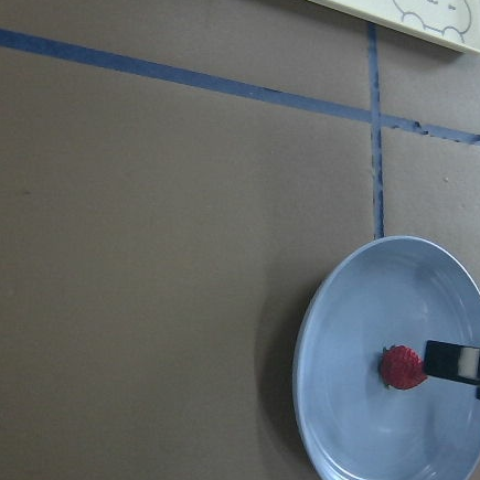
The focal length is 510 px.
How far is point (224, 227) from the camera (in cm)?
33.0
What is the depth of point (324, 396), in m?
0.348
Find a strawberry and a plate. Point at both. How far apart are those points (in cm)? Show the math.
Strawberry: pixel (401, 366), depth ≈ 36.8 cm
Plate: pixel (383, 447), depth ≈ 37.0 cm
Difference across the image ≈ 6.0 cm
Depth difference = 37.0 − 36.8 = 0.2 cm
Total distance = √(difference across the image² + depth difference²) = √(6.0² + 0.2²) = 6.0 cm
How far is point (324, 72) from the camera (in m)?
0.380
